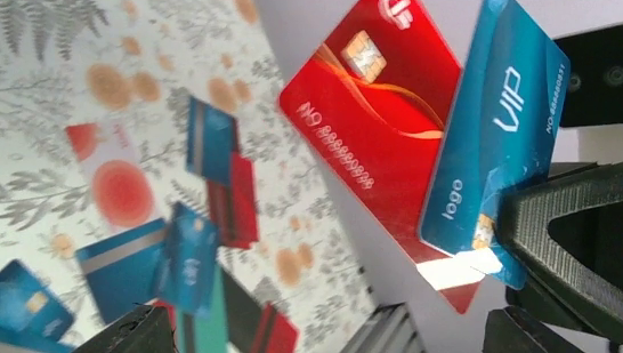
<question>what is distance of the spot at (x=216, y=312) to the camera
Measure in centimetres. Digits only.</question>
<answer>41.6</answer>
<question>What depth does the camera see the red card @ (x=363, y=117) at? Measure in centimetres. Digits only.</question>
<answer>12.1</answer>
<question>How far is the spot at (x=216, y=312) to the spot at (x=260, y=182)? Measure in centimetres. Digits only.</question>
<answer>16.2</answer>
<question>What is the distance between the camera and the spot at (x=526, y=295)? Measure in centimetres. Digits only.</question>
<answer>18.8</answer>
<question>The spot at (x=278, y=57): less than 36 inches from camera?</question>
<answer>yes</answer>
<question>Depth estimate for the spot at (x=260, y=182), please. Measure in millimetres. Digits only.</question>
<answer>536</answer>
